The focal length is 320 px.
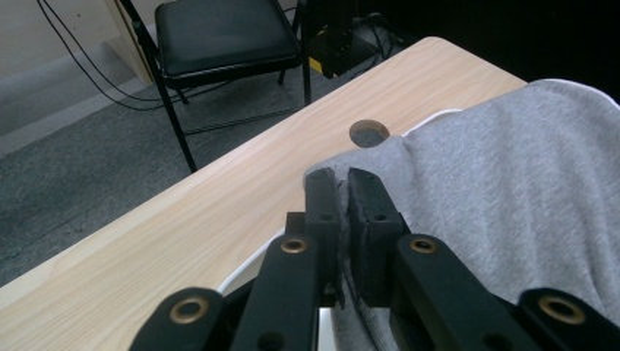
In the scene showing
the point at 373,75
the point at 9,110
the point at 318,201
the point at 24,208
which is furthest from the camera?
the point at 9,110

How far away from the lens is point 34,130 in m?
1.230

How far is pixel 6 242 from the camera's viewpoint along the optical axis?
38.52 inches

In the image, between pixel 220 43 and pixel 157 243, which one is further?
pixel 220 43

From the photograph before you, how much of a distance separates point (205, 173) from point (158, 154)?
0.960 m

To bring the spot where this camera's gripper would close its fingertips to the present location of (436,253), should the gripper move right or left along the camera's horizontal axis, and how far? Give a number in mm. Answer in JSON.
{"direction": "right", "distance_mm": 18}

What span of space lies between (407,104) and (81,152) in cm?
124.4

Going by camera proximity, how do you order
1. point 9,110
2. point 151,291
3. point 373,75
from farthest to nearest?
point 9,110, point 373,75, point 151,291

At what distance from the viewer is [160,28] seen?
0.923 m

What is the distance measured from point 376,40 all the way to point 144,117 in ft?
3.858

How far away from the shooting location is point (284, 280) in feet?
0.204

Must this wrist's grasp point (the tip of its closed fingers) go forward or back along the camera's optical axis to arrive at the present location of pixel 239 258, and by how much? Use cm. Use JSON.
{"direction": "forward", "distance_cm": 17.7}

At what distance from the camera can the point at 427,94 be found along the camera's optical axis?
0.431m

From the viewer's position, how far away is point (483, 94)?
434 mm

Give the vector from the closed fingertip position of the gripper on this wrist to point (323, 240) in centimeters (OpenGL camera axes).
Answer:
(-0.6, -0.9, 3.2)

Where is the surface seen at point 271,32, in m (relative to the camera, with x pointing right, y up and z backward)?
(-0.114, 0.415, -0.920)

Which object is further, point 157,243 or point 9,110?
point 9,110

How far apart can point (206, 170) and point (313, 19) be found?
1448 millimetres

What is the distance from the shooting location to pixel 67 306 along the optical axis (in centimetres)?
26.2

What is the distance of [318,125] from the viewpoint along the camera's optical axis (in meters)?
0.391

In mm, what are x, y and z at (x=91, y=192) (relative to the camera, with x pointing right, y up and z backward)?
(-755, -57, -1086)

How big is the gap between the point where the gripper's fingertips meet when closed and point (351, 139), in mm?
277

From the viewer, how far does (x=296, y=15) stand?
952mm

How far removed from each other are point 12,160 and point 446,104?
4.810 ft

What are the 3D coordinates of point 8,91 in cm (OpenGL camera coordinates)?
(-128.7, 35.9, -134.4)

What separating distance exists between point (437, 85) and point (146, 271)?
1.373ft

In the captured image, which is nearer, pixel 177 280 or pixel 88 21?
pixel 177 280
